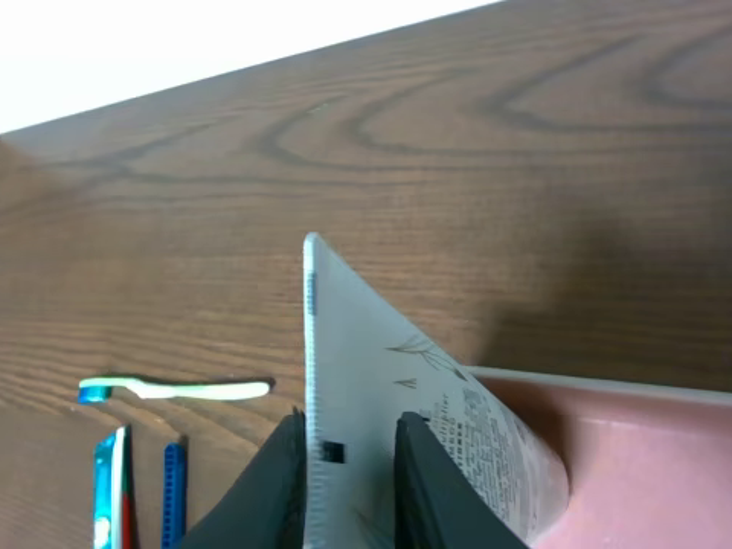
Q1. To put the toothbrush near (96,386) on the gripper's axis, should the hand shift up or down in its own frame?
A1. Move the gripper down.

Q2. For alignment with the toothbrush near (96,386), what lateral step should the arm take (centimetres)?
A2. It comes to 20.4 centimetres left.

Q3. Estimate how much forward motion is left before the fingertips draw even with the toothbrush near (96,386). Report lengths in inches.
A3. 9.6 inches along the approach axis.

